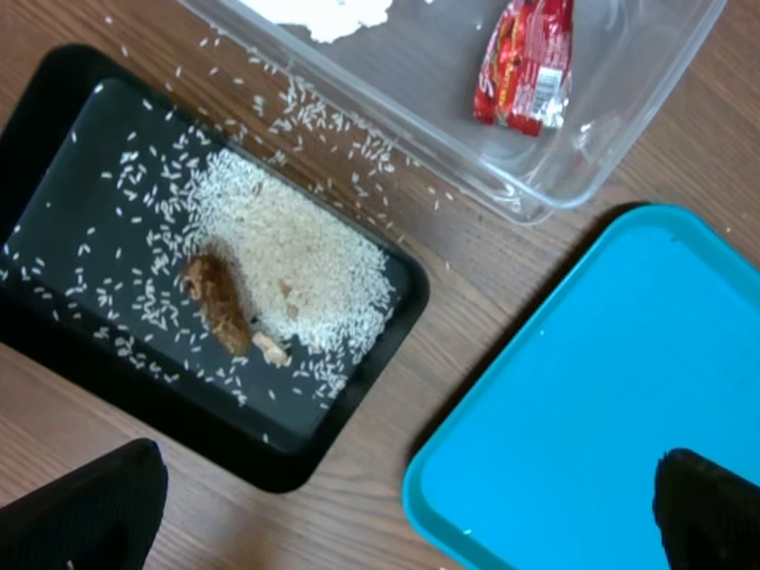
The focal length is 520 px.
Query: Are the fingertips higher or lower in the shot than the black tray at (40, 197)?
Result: In the shot, the fingertips appear lower than the black tray at (40, 197).
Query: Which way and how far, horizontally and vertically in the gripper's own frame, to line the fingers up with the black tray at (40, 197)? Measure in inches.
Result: Go 9.8in left and 0.9in down.
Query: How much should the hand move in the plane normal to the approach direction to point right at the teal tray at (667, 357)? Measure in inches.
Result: Go 7.5in right and 5.7in down.
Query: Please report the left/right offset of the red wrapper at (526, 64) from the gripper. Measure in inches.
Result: Around 2.7in right.
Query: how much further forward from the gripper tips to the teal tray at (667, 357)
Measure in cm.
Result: Around 25.3cm forward.
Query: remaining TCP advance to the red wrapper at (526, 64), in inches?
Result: About 11.0in.
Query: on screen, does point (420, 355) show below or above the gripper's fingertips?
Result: Point (420, 355) appears above the gripper's fingertips in the photo.
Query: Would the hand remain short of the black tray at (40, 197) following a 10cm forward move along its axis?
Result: Yes.
